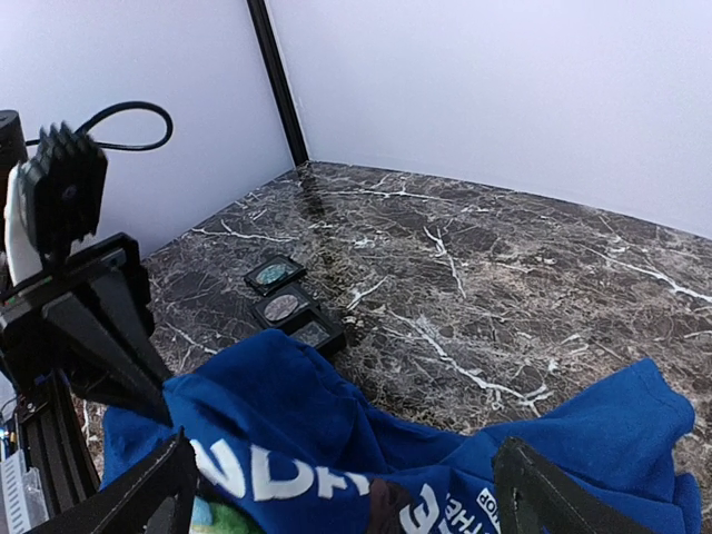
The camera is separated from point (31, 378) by 154 mm.
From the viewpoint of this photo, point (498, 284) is 421 mm away.
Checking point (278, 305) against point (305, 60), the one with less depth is point (278, 305).
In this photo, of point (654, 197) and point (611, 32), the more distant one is point (654, 197).
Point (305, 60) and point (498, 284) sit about 654 mm from each other.
